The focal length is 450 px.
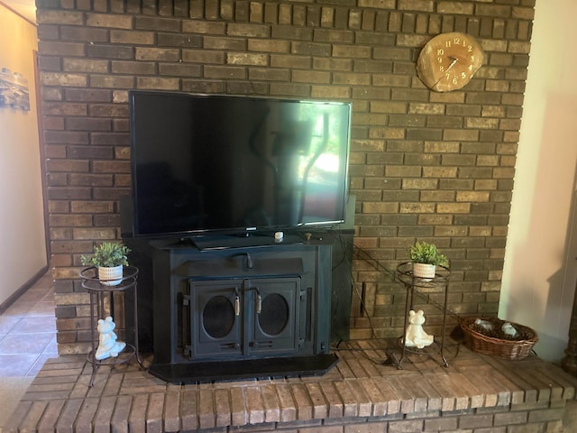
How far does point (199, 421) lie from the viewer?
1.83 metres

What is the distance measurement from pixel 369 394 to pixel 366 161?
118 cm

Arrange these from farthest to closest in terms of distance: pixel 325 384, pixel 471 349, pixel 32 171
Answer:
pixel 32 171, pixel 471 349, pixel 325 384

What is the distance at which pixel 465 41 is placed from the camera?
237 cm

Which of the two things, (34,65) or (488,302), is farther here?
(34,65)

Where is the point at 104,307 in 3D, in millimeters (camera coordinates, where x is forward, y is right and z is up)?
(2312, -950, -467)

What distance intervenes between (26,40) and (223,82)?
2835mm

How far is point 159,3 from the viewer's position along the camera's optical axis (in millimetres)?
2146

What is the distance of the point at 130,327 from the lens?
7.59ft

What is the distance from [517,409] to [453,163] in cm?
129

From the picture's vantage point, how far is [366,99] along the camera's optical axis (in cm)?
239

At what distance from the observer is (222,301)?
212 centimetres

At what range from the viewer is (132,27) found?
215 cm

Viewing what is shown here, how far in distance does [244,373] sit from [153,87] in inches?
56.9

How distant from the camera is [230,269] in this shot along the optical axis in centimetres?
209

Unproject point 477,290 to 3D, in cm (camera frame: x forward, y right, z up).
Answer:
(265, 112, -44)

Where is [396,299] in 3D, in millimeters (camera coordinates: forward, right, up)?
(2594, 623, -477)

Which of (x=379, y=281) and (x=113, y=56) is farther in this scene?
(x=379, y=281)

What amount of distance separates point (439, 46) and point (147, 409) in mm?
2242

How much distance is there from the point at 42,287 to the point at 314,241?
9.59 ft

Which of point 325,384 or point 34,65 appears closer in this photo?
point 325,384

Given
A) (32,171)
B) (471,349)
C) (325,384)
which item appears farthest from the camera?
(32,171)

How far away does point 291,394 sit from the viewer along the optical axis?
1992 millimetres
